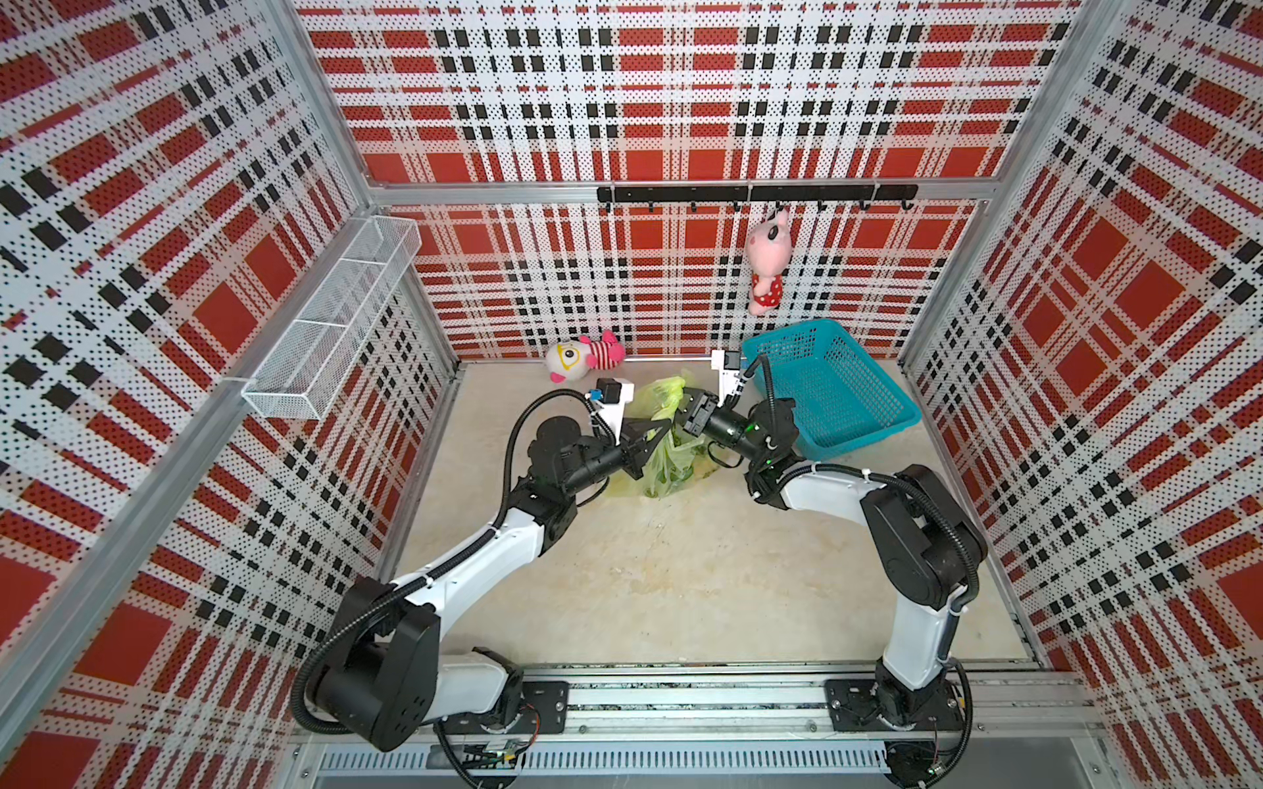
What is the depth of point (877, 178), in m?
0.907
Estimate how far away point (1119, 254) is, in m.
0.699
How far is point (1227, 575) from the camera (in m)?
0.571
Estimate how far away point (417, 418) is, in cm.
112.9
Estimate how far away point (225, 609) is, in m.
0.627
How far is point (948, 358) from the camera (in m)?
1.115
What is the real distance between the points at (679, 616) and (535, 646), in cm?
24.9
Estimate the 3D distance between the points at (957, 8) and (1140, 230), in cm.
41.8
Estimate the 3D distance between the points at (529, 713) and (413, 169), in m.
0.958
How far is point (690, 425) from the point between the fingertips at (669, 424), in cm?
3.6
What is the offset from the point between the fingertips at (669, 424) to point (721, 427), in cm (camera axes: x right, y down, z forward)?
8.2, 0.4, -0.5
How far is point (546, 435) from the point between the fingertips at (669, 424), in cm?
21.7
